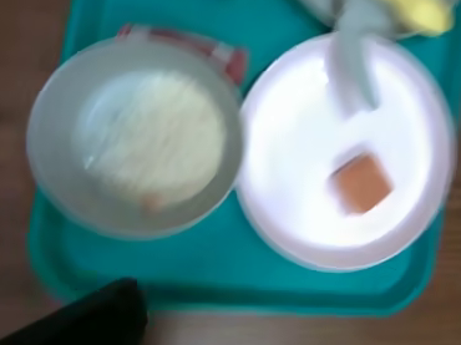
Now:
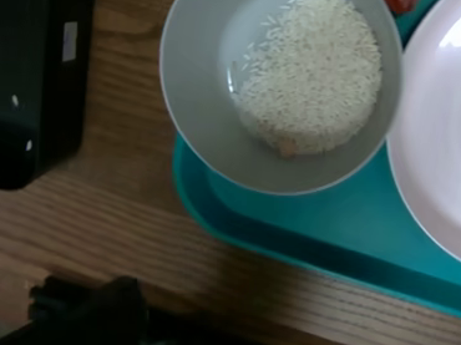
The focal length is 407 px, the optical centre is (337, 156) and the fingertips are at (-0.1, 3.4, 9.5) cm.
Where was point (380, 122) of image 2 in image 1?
[230, 168]
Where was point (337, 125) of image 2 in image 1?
[193, 176]
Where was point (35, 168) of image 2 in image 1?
out of view
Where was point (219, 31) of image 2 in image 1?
[76, 114]
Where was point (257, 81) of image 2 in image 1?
[116, 151]
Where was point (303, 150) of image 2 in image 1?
[166, 200]
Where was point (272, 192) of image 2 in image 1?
[145, 236]
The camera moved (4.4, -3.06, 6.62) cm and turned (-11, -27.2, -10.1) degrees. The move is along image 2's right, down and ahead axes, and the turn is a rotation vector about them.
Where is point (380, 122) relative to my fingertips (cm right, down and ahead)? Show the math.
Match in image 1: (230, 168)
Lens distortion: small
Without the rotation = (230, 168) rotated by (11, 27.2, 10.1) degrees = (433, 87)
Disparity in x = 433 − 380 = 53 px
Pixels from centre = 433 − 337 = 96 px
Depth = (focal length × move right − pixels from centre × move ahead) ÷ disparity = (407 × 4.4 − 96 × 6.62) ÷ 53 = (1790.8 − 635.52) ÷ 53 = 1155.28 ÷ 53 = 21.8 cm
Right of the camera = (x − centre x) × depth ÷ focal length = (380 − 337) × 21.8 ÷ 407 = 2.3 cm
Down from the camera = (y − centre y) × depth ÷ focal length = (122 − 156) × 21.8 ÷ 407 = -1.8 cm
From the fingertips = (right, down, depth) − fingertips = (2.3, -1.8, 21.8) − (-0.1, 3.4, 9.5) = (2.4, -5.2, 12.3) cm
If I closed now, would that point be between the fingertips? no
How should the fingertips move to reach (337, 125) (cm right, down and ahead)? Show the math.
Match in image 1: (193, 176)
Lens distortion: small
Without the rotation = (193, 176) rotated by (11, 27.2, 10.1) degrees = (397, 89)
Disparity in x = 397 − 337 = 60 px
Pixels from centre = 397 − 337 = 60 px
Depth = (focal length × move right − pixels from centre × move ahead) ÷ disparity = (407 × 4.4 − 60 × 6.62) ÷ 60 = (1790.8 − 397.2) ÷ 60 = 1393.6 ÷ 60 = 23.2 cm
Right of the camera = (x − centre x) × depth ÷ focal length = (337 − 337) × 23.2 ÷ 407 = 0.0 cm
Down from the camera = (y − centre y) × depth ÷ focal length = (125 − 156) × 23.2 ÷ 407 = -1.8 cm
From the fingertips = (right, down, depth) − fingertips = (0.0, -1.8, 23.2) − (-0.1, 3.4, 9.5) = (0.1, -5.2, 13.7) cm
If I closed now, would that point be between the fingertips? no
